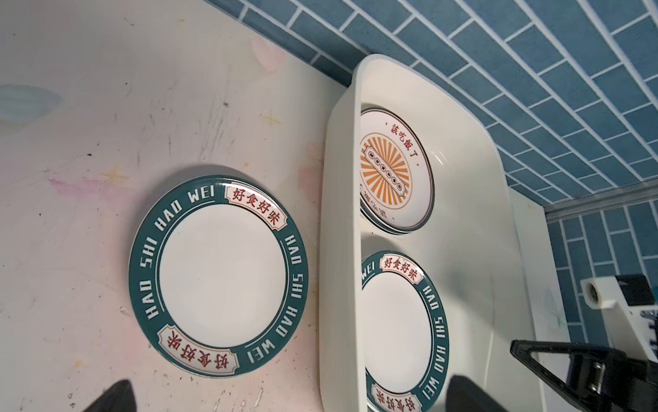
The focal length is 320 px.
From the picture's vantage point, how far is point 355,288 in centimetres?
29.5

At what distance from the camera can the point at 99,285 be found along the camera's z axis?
0.244 metres

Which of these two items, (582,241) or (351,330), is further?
(582,241)

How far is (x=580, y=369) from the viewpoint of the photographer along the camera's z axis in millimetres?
354

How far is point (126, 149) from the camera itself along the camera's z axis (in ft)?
0.933

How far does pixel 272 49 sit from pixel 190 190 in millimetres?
241

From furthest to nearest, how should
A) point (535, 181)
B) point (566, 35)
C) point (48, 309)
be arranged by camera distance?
point (535, 181), point (566, 35), point (48, 309)

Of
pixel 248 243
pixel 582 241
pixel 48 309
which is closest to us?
pixel 48 309

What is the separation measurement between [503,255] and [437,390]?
220 millimetres

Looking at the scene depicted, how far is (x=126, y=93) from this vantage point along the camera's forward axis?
298 millimetres

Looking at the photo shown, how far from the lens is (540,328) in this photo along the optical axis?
27.54 inches

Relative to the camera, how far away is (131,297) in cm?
24.0

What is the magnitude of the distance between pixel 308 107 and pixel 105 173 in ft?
0.894

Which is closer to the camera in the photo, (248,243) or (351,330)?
(351,330)

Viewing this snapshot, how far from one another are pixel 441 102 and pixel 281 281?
366 mm

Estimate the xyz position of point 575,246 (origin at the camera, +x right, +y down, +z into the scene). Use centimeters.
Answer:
(60.4, 9.5, 87.8)

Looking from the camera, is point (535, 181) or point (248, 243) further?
point (535, 181)

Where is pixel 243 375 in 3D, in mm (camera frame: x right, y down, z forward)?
(-79, 144, 281)

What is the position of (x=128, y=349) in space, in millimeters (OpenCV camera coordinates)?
(-168, 112, 245)

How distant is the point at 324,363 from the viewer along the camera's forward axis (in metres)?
0.331

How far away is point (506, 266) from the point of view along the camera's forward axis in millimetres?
513

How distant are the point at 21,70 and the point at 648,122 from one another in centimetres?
88.6

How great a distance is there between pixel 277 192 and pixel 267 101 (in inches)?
4.61
